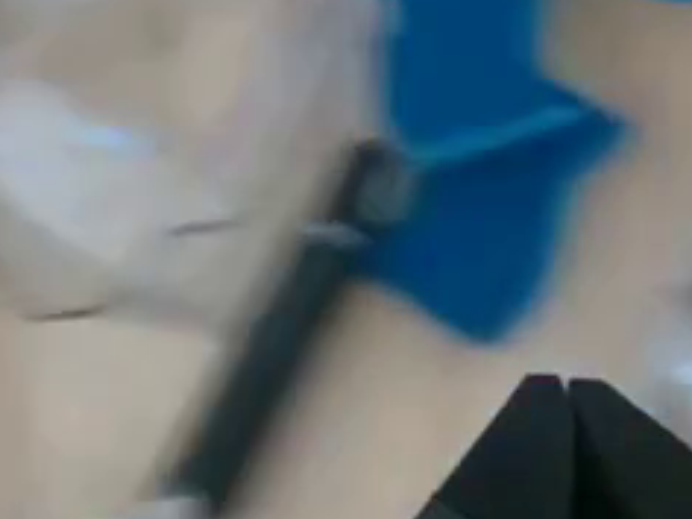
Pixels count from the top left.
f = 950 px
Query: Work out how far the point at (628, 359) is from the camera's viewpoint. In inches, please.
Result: 13.5 inches
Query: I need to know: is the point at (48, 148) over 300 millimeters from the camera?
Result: Yep
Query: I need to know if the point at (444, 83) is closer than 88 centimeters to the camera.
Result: Yep
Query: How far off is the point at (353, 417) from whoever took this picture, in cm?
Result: 37.6 centimeters
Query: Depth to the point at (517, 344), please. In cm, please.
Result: 36.0 centimeters
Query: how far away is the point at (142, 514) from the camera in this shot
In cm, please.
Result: 38.0 centimeters
